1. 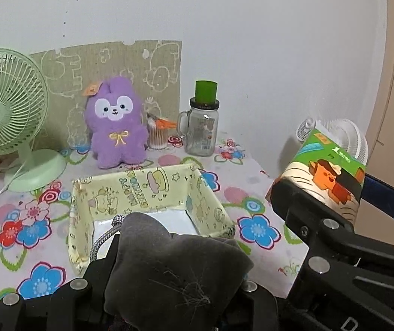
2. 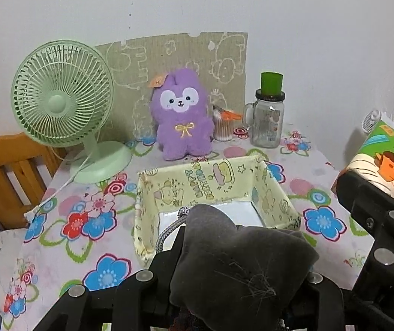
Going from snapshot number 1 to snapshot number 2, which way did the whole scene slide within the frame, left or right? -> right
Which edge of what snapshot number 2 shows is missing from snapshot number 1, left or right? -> left
